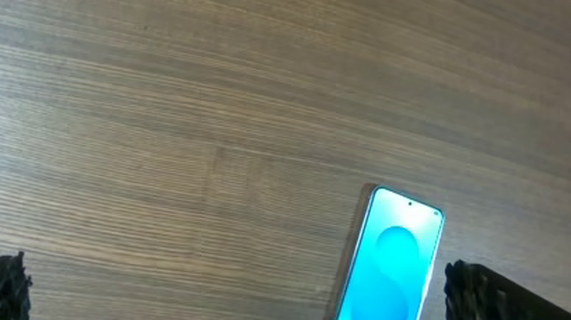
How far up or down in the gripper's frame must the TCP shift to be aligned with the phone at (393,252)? Down 18.4 cm.
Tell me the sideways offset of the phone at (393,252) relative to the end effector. Right 12.0 cm.
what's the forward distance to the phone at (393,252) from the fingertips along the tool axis 21.4 cm.
